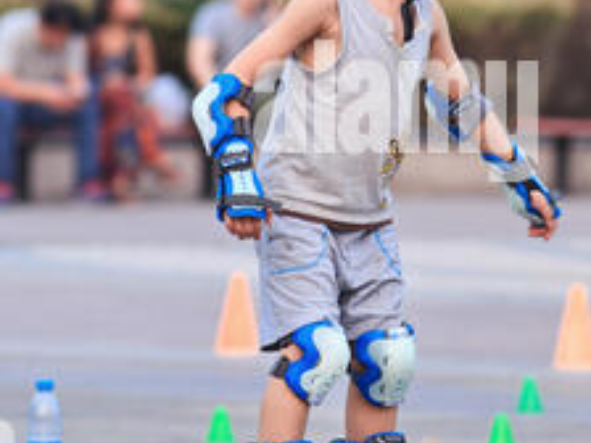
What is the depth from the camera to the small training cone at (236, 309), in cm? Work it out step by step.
Edge pixels: (236, 272), (236, 358)
Actual size across the view ≈ 34.9 cm
Size in pixels = 358 − 272 = 86 px
Focal length ≈ 4690 px
Distance from the camera = focal length × actual size ÷ size in pixels = 4690 × 34.9 ÷ 86 = 1903.3 cm
